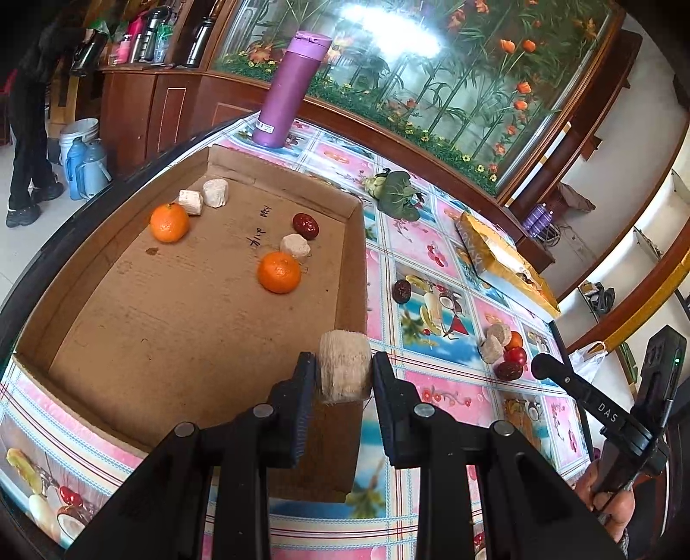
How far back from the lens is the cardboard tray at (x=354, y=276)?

Around 9.2 in.

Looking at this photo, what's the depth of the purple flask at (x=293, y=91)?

Around 13.0 in.

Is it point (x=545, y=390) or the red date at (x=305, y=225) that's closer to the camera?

The red date at (x=305, y=225).

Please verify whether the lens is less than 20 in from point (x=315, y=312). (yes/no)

Yes.

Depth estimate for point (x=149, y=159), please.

Around 9.6 in.

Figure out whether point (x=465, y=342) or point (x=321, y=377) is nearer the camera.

Point (x=321, y=377).

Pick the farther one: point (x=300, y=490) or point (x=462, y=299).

Point (x=462, y=299).

